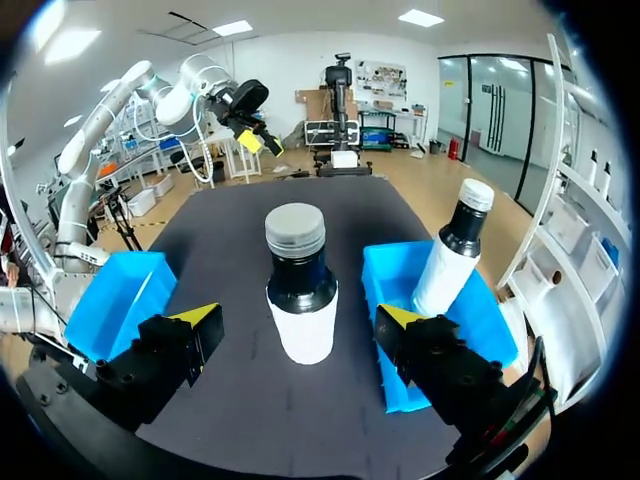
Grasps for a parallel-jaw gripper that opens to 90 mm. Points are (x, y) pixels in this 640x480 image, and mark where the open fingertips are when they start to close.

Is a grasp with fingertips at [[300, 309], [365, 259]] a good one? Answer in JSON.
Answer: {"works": false, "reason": "misses"}

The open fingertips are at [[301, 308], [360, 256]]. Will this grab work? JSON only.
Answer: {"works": false, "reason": "misses"}

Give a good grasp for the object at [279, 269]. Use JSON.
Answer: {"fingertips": [[256, 262], [340, 254]]}

